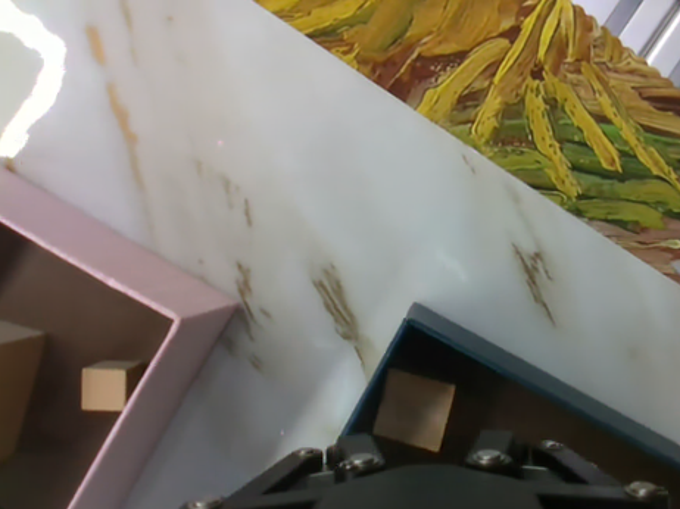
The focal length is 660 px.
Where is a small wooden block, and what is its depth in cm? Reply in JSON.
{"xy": [414, 409], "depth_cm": 29.1}
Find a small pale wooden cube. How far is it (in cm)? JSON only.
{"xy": [114, 375], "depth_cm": 29.8}
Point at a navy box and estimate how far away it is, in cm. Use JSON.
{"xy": [510, 397], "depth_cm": 32.1}
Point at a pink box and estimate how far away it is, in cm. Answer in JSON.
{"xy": [61, 278], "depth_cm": 31.8}
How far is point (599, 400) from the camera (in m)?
0.323
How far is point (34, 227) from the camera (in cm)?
25.6
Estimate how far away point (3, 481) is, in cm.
32.0
